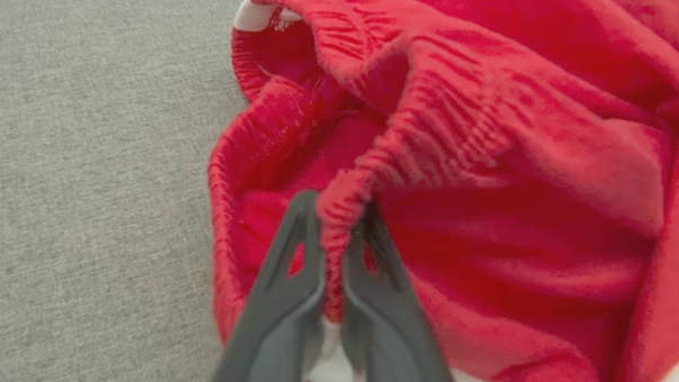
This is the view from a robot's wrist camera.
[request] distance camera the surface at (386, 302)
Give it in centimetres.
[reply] 8.0 centimetres.
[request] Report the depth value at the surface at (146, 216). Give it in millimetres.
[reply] 180 millimetres.
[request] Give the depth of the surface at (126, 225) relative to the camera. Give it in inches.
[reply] 7.0 inches.
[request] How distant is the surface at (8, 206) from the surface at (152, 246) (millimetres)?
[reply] 52 millimetres.
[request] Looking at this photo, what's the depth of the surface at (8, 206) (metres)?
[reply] 0.177 metres.
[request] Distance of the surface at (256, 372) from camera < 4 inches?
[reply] Yes.
